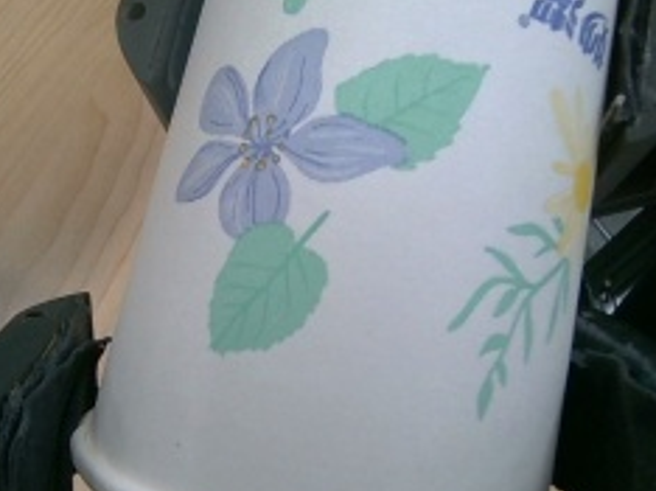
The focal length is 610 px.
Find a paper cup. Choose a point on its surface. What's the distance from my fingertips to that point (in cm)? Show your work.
Where the fingertips would meet: at (297, 336), depth: about 11.2 cm
Paper cup: at (320, 427), depth: about 6.5 cm
Forward = object depth - fingertip depth = 6.5 - 11.2 = -4.7 cm
Right of the fingertips: about -0.2 cm
Down from the fingertips: about 0.9 cm
Total distance = sqrt(forward^2 + right^2 + down^2) = sqrt((-4.7)^2 + (-0.2)^2 + 0.9^2) = 4.8 cm
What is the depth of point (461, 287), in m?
0.065
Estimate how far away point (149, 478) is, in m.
0.070
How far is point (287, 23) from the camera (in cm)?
6.9
